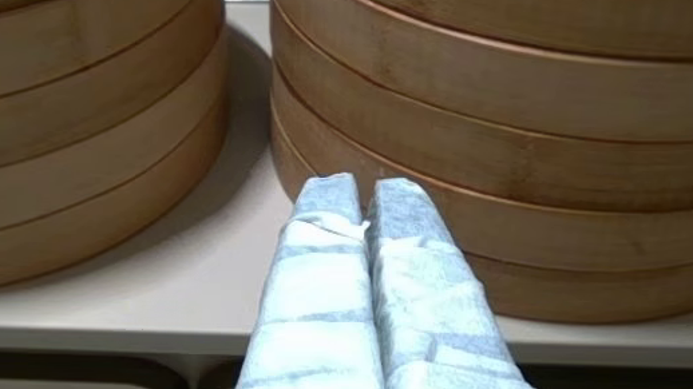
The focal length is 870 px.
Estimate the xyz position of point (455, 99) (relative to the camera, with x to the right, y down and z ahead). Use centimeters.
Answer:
(3.7, -3.2, 30.3)

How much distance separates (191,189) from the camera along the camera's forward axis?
404 mm

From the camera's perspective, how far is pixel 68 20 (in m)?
0.306

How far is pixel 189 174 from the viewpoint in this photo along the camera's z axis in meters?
0.400

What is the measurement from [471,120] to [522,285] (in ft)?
0.264

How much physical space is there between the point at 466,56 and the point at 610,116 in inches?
2.06

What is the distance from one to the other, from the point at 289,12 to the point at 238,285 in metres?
0.115

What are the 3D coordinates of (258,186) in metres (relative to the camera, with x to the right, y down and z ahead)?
(-0.042, -0.003, 0.408)

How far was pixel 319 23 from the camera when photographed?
0.321 metres

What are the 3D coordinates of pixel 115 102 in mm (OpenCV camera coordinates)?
(-91, -36, 340)

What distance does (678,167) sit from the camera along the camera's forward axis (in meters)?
0.313

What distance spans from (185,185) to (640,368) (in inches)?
8.44

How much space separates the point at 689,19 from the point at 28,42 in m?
0.217

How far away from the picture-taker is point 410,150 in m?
0.322

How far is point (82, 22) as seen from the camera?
0.309 metres

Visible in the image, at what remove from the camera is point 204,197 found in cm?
40.3

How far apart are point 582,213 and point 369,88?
90mm

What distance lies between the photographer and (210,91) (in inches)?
15.60
